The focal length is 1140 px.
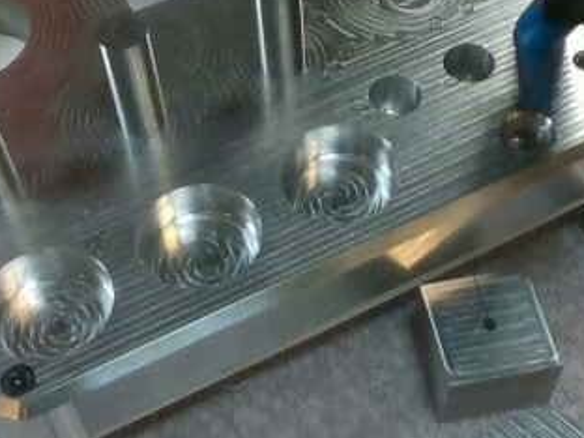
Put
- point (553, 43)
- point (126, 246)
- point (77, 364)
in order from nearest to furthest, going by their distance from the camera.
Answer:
point (77, 364), point (126, 246), point (553, 43)

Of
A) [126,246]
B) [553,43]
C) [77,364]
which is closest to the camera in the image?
[77,364]

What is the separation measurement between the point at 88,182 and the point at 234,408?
0.09 meters

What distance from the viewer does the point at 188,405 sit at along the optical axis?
39.8 centimetres

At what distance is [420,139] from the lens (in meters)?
0.39

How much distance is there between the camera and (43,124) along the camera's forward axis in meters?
0.40

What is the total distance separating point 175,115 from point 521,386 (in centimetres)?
15.1

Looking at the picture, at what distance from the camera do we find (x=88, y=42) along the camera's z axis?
16.58 inches

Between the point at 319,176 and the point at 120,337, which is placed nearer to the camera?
the point at 120,337

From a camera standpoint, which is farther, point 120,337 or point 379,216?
point 379,216

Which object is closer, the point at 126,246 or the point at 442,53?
the point at 126,246

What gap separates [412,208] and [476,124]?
4.2 centimetres

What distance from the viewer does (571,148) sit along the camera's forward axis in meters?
0.39

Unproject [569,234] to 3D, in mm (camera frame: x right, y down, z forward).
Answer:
(106, 6, 433)

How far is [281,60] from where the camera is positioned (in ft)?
1.32

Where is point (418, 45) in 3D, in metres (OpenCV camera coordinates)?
(0.046, -0.063, 0.414)

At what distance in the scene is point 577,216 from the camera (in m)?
0.43

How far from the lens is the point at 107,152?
1.285ft

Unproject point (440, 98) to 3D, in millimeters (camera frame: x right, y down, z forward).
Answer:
(52, -42, 400)

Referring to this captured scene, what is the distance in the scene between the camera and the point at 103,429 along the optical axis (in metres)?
0.36

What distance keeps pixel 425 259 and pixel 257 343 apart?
0.213 feet

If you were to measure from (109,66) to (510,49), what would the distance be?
144mm

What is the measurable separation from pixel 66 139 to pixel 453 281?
14.2 cm
